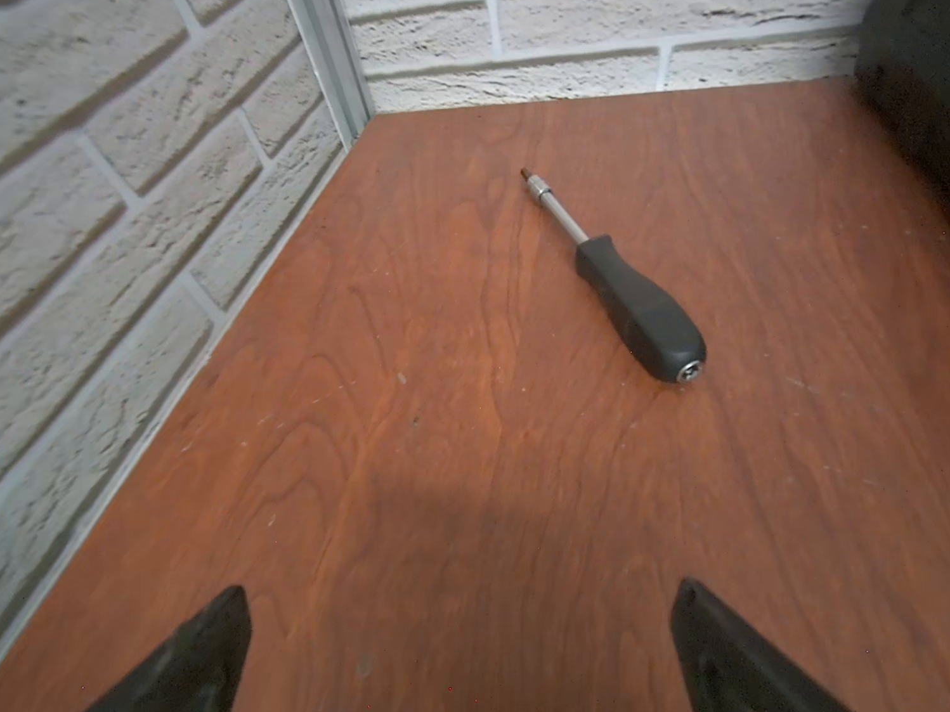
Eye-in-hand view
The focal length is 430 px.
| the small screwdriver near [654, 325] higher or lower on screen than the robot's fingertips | Higher. |
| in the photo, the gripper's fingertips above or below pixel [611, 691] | Above. |
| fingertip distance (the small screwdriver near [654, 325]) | 14.2 cm. |
